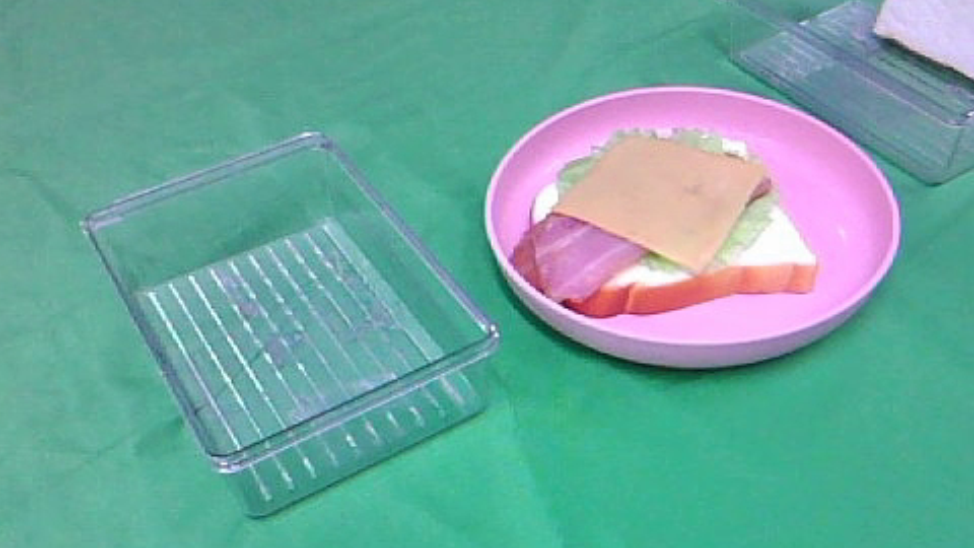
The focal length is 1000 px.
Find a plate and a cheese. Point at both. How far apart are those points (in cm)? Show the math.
Plate: pixel (837, 195), depth: about 54.6 cm
Cheese: pixel (666, 195), depth: about 52.3 cm
Difference in the image plane: about 9.6 cm
Depth difference = 54.6 - 52.3 = 2.3 cm
Total distance = sqrt(difference in the image plane^2 + depth difference^2) = sqrt(9.6^2 + 2.3^2) = 9.9 cm
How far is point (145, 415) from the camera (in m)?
0.478
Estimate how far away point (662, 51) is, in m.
0.674
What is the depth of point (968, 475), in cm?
44.1
